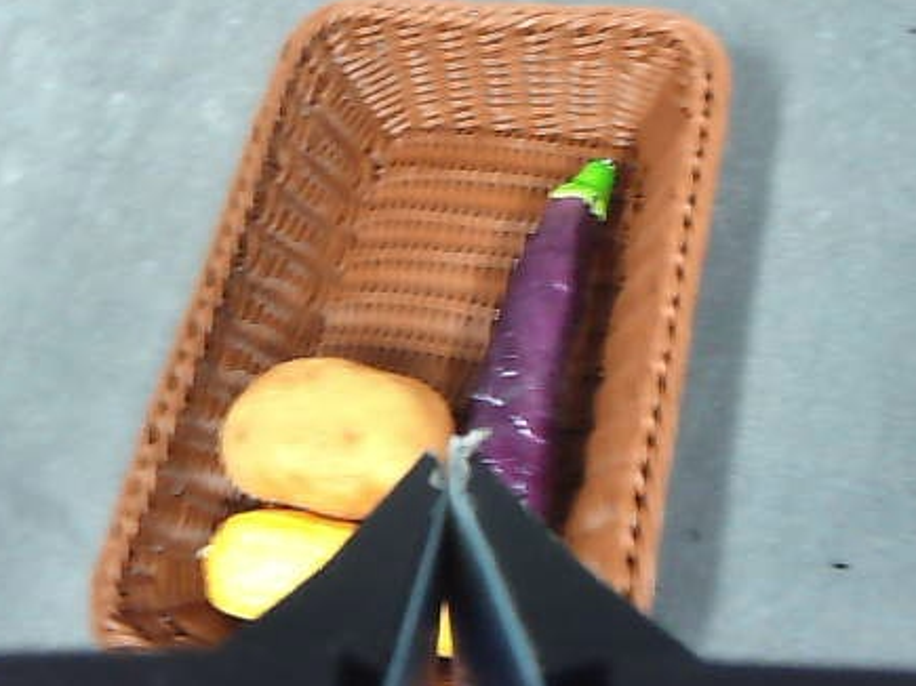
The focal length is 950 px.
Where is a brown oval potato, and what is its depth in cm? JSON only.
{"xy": [325, 434], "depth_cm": 33.4}
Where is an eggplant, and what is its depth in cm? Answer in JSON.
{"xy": [516, 396], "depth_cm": 34.5}
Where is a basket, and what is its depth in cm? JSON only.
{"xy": [417, 129], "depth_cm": 45.0}
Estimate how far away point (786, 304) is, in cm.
39.4
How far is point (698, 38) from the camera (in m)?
0.374
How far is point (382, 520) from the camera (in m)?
0.104
